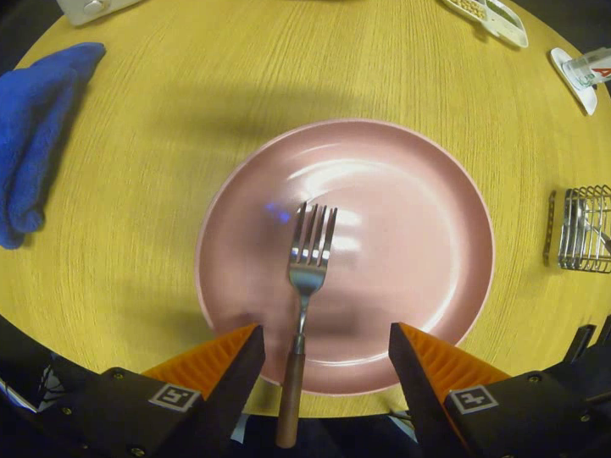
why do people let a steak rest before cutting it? resting helps the meat hold on to its juices so less runs out when you slice it.
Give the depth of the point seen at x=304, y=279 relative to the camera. 16.9 cm
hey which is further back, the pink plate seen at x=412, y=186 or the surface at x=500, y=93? the surface at x=500, y=93
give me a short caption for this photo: fork resting on a pink plate
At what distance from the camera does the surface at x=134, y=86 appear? 16.8 cm
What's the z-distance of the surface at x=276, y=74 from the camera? 18.1 cm
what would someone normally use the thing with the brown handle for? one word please eating
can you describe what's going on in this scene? a pink plate sits on a yellowish wood-grain table with a brown-handled fork lying across it. a blue cloth is off to the left, and a metal wire rack and a few small items are near the right edge. two black and orange gripper fingers reach in from the bottom.
